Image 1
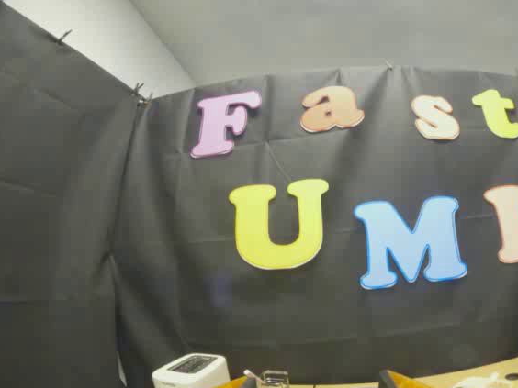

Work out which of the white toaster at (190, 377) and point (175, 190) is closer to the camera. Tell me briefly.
Going with the white toaster at (190, 377).

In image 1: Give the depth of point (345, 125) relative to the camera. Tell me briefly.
Depth: 110.4 centimeters.

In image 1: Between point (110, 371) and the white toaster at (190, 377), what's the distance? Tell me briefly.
approx 51.7 centimeters

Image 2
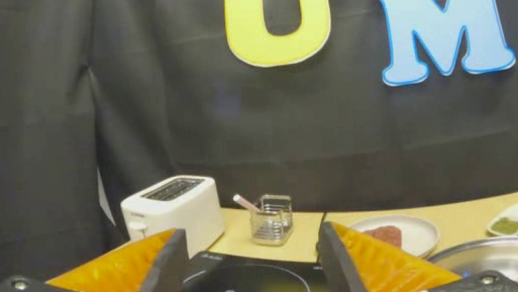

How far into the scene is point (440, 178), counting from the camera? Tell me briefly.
Somewhere near 77.5 centimeters.

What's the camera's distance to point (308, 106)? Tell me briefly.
About 84.0 centimeters.

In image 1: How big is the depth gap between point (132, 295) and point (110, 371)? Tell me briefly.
Around 23.0 centimeters, I think.

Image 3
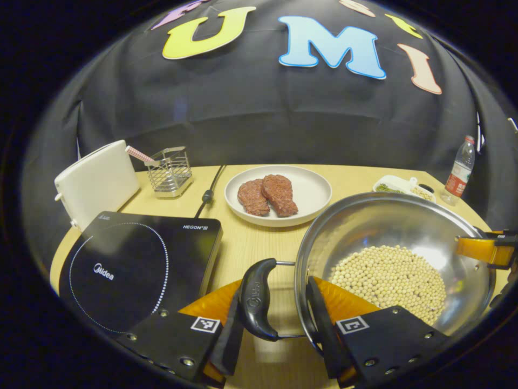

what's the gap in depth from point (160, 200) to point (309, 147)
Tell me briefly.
12.9 centimeters.

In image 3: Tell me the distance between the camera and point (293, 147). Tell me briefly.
Estimated at 52.8 centimeters.

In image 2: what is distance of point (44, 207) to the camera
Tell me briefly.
Maybe 83.6 centimeters.

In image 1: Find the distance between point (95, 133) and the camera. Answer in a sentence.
It's 115.3 centimeters away.

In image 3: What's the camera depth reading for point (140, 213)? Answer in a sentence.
I'd say 34.8 centimeters.

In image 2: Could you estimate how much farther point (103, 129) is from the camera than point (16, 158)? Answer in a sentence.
My estimate is 25.6 centimeters.

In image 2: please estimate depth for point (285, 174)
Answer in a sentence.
It's roughly 90.9 centimeters from the lens.

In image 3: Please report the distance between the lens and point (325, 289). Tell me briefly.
10.6 centimeters or so.

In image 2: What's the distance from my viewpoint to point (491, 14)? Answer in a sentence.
It's about 61.9 centimeters away.

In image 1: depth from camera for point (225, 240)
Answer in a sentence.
It's roughly 102.9 centimeters from the lens.

